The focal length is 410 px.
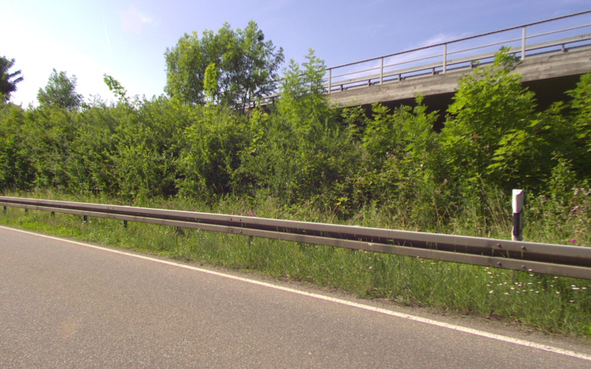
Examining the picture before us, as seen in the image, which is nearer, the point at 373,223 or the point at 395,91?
the point at 373,223

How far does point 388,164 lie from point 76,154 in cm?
1303

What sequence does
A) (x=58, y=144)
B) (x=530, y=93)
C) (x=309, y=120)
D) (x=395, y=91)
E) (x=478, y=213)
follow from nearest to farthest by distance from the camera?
(x=478, y=213), (x=530, y=93), (x=309, y=120), (x=395, y=91), (x=58, y=144)

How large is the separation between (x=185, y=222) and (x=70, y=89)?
23585 millimetres

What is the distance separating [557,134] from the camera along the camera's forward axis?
9472 mm

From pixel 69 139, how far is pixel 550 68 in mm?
17888

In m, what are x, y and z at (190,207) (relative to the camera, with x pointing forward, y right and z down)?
(10.23, -2.65, 0.55)

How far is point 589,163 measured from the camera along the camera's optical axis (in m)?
8.78

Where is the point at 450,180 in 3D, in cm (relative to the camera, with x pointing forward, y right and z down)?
(899, 324, -9)

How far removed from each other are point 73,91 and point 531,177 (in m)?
26.8

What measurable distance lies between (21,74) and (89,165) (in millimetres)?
31852

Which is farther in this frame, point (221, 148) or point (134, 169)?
point (134, 169)

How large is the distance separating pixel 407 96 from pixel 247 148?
6.50 metres

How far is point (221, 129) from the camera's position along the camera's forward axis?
12309 millimetres

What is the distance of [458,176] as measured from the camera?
976cm

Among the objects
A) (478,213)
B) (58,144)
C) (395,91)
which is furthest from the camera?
(58,144)

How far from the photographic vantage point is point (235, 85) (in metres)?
17.6

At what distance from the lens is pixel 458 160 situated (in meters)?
8.64

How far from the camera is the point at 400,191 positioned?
29.2ft

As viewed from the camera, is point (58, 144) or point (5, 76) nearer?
point (58, 144)

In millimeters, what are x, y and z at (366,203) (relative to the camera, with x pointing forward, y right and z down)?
(10010, 1664, 435)

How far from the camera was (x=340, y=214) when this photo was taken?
31.1ft

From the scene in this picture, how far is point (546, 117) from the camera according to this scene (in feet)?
29.8
